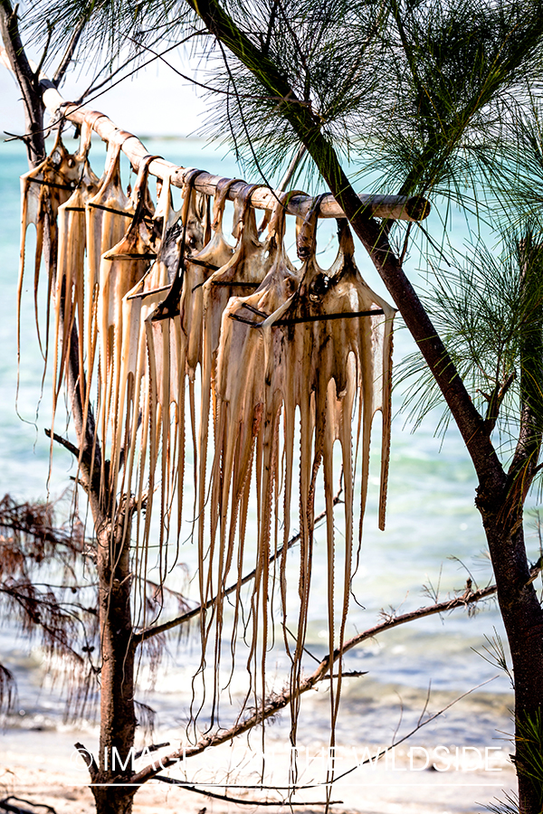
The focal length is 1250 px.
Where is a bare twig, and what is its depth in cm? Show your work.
Location: (311, 681)
Edges: (134, 782), (492, 587)
Size in the image = sqrt((492 - 134)^2 + (782 - 587)^2) = 408 px
Real size: about 105.0 cm
Distance from the camera = focal length * real size / size in the image = 1250 * 105.0 / 408 = 321.7 cm
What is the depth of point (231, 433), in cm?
220.8
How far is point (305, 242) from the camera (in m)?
2.212
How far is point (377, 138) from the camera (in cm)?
249.6
